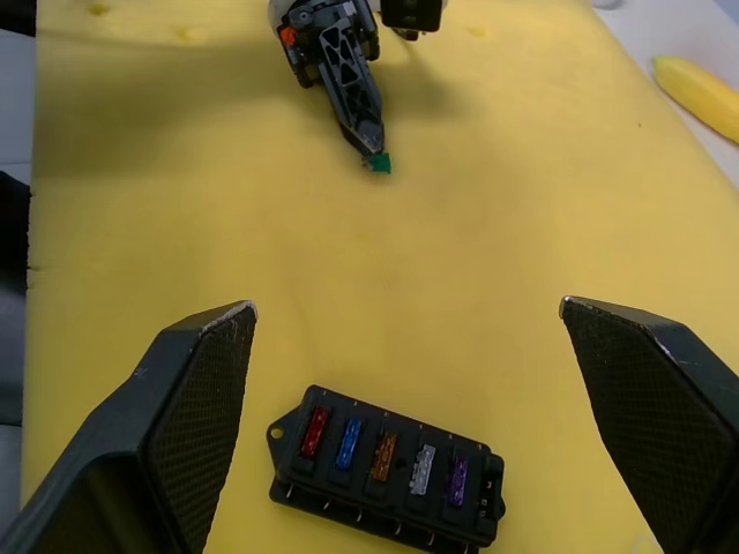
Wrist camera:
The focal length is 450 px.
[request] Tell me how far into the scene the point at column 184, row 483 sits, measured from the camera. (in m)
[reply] Around 0.065 m
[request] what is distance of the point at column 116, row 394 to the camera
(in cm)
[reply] Around 6.4 cm
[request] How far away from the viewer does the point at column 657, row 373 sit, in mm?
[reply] Around 70 mm
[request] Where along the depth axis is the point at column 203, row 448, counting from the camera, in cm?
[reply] Around 7.2 cm
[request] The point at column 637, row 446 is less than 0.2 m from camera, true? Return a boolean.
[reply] True
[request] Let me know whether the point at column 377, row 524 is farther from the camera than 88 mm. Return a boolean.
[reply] True
